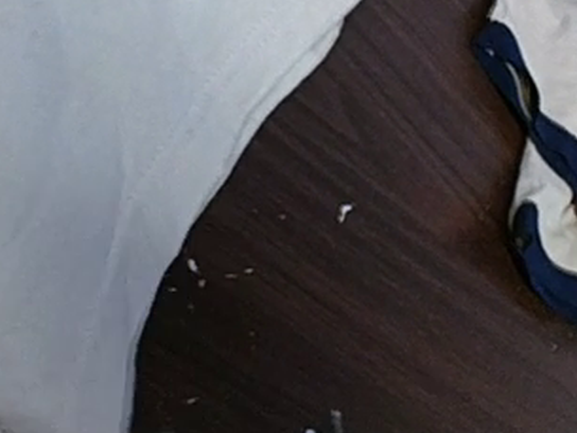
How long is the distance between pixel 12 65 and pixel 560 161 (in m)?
0.223

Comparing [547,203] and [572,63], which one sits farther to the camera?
[572,63]

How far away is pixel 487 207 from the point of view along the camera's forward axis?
0.796 ft

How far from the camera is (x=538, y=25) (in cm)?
29.2

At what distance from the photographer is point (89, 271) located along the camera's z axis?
13.6 cm

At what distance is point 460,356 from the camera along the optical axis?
0.219 m

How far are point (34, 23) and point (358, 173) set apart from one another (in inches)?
4.30

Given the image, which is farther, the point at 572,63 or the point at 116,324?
the point at 572,63

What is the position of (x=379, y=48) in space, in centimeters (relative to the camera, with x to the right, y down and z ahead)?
(3.3, -5.9, 22.1)

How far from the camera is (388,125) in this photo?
8.48 inches

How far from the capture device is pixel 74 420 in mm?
131

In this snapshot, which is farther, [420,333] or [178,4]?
[420,333]

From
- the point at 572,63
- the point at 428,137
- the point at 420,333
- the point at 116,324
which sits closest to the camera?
the point at 116,324

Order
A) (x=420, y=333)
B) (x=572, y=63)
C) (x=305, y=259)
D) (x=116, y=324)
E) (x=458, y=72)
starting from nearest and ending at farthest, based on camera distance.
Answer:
(x=116, y=324) < (x=305, y=259) < (x=420, y=333) < (x=458, y=72) < (x=572, y=63)

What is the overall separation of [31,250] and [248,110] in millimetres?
70

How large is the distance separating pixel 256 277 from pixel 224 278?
10 mm

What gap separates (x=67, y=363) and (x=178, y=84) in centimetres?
7.3

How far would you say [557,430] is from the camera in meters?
0.251

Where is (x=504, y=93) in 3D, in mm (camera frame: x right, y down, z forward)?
(93, -51, 262)

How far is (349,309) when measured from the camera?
0.625 ft

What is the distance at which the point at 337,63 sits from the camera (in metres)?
0.206

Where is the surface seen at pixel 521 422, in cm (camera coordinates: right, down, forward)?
(9.2, 8.3, 23.6)
